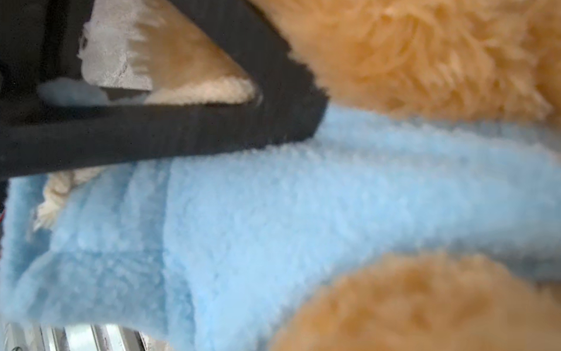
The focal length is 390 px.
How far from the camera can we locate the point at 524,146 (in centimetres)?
7.3

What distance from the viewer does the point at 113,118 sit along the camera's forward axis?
78 millimetres

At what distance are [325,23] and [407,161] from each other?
0.03 m

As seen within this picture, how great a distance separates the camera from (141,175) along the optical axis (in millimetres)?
88

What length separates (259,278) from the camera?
0.07 m

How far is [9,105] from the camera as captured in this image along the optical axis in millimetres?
74

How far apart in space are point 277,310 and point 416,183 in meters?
0.03

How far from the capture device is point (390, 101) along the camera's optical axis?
0.08 m

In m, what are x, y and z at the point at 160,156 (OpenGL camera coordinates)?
(-0.025, 0.004, -0.083)

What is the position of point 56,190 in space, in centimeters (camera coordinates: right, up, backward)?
(-4.9, -0.3, -8.7)

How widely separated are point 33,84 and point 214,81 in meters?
0.04

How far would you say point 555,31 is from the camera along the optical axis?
73 mm

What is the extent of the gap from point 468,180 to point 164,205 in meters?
0.06

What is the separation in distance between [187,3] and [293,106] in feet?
0.09

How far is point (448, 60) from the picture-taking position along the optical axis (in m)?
0.07

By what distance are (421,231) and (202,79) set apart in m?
0.05

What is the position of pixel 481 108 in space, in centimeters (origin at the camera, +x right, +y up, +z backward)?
(3.9, 1.2, -7.6)

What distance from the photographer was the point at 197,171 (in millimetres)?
87
